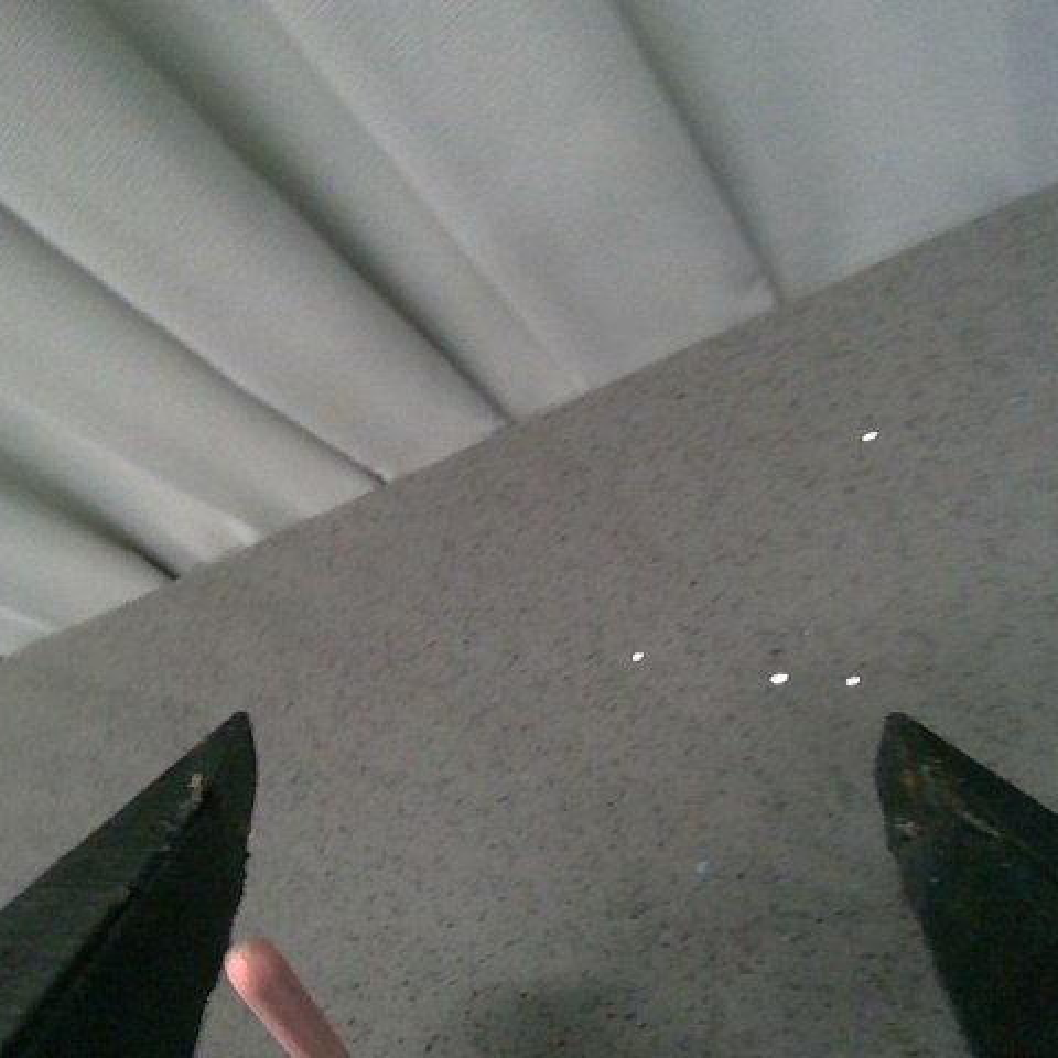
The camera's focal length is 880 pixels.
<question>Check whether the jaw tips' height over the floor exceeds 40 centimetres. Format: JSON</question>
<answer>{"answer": false}</answer>
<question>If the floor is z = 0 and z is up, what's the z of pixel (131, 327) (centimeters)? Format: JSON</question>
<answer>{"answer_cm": 15.1}</answer>
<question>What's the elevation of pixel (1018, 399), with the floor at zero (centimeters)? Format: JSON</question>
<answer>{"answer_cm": 0.0}</answer>
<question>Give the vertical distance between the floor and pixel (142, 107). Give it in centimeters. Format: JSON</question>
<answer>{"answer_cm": 21.2}</answer>
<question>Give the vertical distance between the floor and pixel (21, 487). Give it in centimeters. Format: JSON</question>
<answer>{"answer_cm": 9.7}</answer>
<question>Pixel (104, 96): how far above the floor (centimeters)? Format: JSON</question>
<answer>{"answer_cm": 22.4}</answer>
